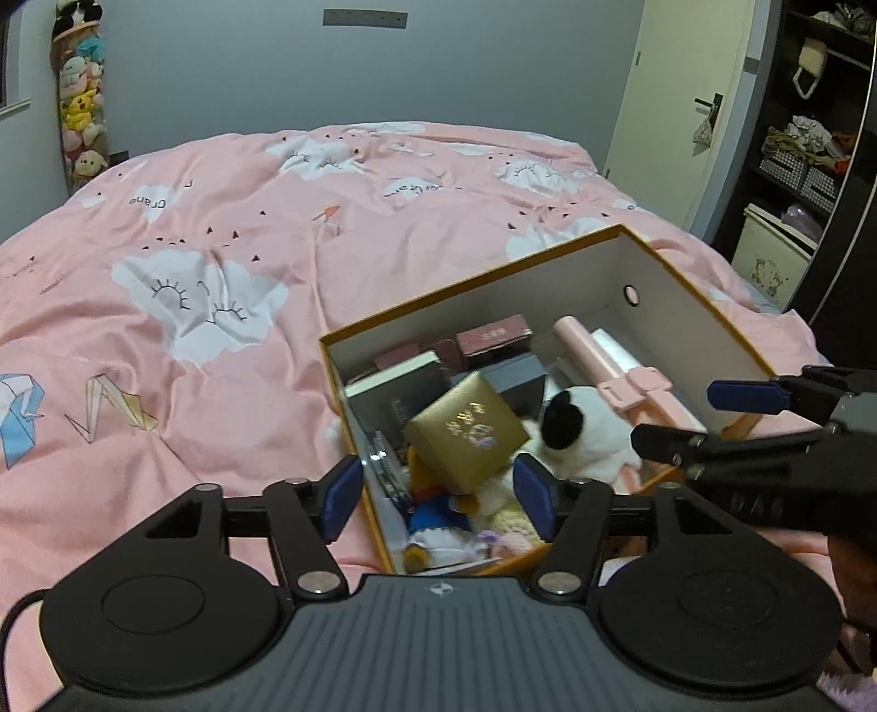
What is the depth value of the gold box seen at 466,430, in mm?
The depth is 256mm.
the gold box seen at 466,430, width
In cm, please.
6.6cm, roughly.
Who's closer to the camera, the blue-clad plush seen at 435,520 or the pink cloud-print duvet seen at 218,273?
The blue-clad plush sits closer.
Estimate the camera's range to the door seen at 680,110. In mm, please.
1718mm, roughly.
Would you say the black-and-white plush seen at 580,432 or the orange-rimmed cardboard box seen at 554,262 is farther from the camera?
The orange-rimmed cardboard box is more distant.
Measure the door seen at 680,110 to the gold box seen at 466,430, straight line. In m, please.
About 2.523m apart.
